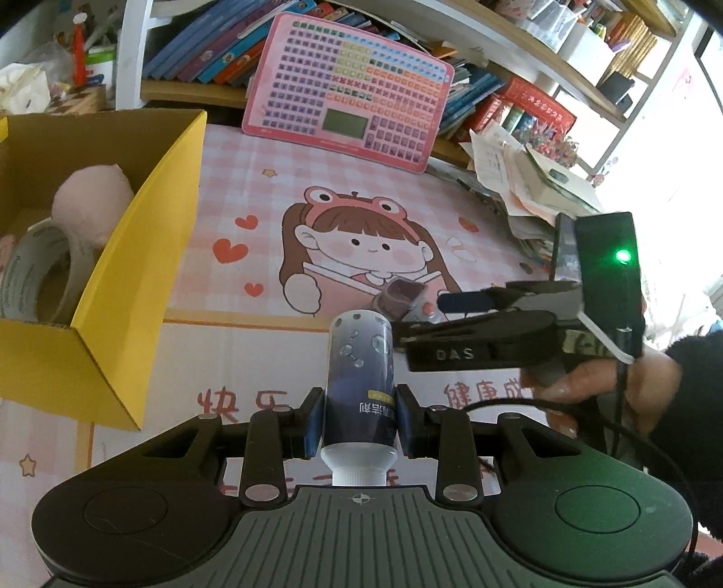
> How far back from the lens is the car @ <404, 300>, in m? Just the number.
0.26
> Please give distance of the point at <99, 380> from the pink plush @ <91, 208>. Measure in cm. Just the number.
15
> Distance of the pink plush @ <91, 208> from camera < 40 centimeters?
yep
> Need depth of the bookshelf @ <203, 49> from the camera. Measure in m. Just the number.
0.39
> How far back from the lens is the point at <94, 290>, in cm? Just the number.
10
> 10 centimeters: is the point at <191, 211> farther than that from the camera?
yep
